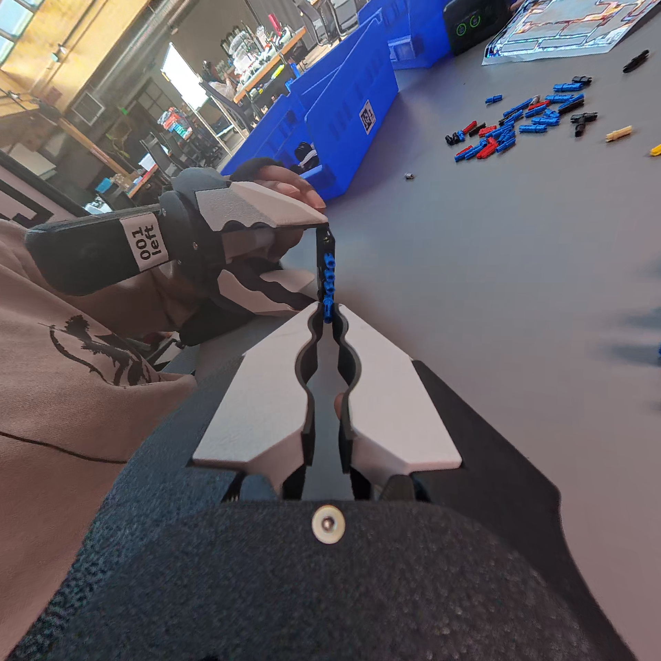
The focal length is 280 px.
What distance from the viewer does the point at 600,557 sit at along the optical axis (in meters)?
0.10

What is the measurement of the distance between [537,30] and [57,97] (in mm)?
7463

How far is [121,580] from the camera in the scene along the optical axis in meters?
0.04

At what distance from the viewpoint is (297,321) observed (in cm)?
11.5

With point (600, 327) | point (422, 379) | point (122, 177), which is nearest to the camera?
point (422, 379)

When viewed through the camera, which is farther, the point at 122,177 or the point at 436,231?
the point at 122,177

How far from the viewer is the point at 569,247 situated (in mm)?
173

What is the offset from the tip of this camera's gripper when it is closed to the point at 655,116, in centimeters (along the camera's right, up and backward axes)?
(21.8, 12.9, -3.3)

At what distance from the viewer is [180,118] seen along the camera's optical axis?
4561mm

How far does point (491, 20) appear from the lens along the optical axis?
37.6 cm

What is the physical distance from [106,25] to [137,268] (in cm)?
728.8

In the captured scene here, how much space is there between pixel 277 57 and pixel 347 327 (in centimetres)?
293.2

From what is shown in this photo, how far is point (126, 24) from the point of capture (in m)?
4.49

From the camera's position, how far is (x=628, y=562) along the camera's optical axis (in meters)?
0.10

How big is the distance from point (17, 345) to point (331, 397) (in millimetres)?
260

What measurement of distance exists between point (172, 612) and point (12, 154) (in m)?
6.60

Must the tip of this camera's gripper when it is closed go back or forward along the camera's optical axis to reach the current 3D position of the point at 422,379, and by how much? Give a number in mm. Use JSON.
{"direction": "back", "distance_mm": 66}

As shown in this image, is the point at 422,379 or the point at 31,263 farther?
the point at 31,263

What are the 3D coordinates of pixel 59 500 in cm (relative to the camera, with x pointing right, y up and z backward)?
(-18.0, -11.3, -18.4)

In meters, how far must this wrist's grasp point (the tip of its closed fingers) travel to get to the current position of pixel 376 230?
0.18

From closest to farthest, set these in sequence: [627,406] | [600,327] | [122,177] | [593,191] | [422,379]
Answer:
[422,379] < [627,406] < [600,327] < [593,191] < [122,177]

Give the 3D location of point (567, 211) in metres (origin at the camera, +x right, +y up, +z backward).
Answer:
(0.159, 0.079, -0.186)

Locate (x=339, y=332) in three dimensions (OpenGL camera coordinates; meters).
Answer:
(0.004, -0.001, -0.128)

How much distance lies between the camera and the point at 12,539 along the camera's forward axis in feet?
0.53

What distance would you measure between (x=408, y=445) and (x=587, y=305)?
0.15 m

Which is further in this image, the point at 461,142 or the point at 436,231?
the point at 461,142

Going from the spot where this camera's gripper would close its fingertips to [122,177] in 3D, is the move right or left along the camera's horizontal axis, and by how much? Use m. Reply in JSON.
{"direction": "left", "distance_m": 3.487}
